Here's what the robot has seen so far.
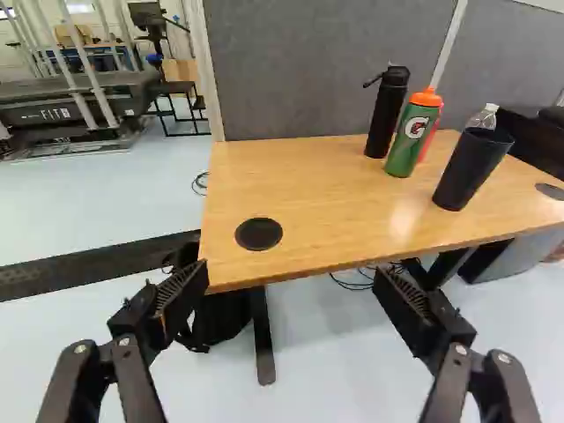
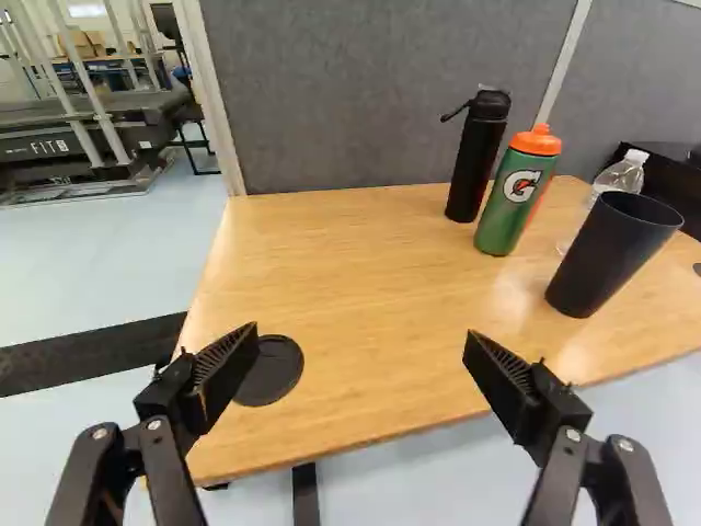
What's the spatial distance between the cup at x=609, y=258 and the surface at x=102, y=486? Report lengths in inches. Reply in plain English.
The distance of the cup at x=609, y=258 from the surface at x=102, y=486 is about 18.6 inches.
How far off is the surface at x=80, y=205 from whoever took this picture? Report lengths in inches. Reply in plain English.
As far as I can tell, the surface at x=80, y=205 is 83.3 inches from the camera.
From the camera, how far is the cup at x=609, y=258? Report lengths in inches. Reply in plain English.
From the lens, the cup at x=609, y=258 is about 12.7 inches away.
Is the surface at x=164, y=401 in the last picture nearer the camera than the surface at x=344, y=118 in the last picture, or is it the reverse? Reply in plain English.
Looking at the surface at x=164, y=401 in the last picture and the surface at x=344, y=118 in the last picture, what sits nearer the lens is the surface at x=164, y=401 in the last picture.
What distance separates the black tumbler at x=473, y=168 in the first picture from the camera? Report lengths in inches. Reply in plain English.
The estimated depth of the black tumbler at x=473, y=168 in the first picture from the camera is 16.6 inches.
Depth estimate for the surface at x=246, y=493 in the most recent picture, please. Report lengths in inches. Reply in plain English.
The surface at x=246, y=493 in the most recent picture lies at roughly 29.6 inches from the camera.
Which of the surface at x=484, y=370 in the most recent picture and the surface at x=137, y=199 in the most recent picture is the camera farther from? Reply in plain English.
Between the surface at x=484, y=370 in the most recent picture and the surface at x=137, y=199 in the most recent picture, the more distant from the lens is the surface at x=137, y=199 in the most recent picture.
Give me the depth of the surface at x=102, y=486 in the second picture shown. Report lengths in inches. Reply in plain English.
The picture puts the surface at x=102, y=486 in the second picture shown at a depth of 3.3 inches.
